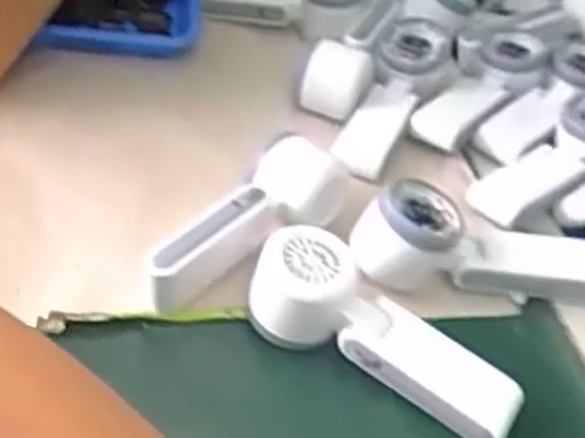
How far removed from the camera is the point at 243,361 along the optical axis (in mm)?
519

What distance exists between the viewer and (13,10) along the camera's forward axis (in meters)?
0.82

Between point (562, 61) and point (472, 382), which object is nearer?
point (472, 382)

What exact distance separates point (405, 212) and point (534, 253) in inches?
3.96

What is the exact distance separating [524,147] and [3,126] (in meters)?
0.41

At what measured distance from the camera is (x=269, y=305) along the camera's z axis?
0.50m

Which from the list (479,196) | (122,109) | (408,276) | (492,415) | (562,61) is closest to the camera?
(492,415)

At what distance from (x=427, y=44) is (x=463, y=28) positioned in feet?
0.34

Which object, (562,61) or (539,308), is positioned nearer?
(539,308)

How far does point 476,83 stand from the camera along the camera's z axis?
2.525ft

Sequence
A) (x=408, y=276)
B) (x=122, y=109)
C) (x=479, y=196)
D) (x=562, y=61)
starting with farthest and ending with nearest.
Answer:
(x=562, y=61) > (x=122, y=109) > (x=479, y=196) > (x=408, y=276)

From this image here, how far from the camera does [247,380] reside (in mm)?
512

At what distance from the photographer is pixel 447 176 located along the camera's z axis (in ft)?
2.41

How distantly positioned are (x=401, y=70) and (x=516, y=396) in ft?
1.15

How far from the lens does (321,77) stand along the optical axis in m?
0.74

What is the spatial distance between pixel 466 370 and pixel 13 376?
1.043 ft

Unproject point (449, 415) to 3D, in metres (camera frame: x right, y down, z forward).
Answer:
(0.089, 0.112, 0.492)

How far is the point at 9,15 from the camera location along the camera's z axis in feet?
2.70

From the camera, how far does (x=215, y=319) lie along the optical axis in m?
0.53

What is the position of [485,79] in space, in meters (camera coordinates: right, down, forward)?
(0.171, -0.125, 0.773)

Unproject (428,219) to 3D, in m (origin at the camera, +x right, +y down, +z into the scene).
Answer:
(0.089, 0.001, 0.563)

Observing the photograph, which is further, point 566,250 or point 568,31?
point 568,31

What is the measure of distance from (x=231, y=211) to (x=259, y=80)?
0.831 ft
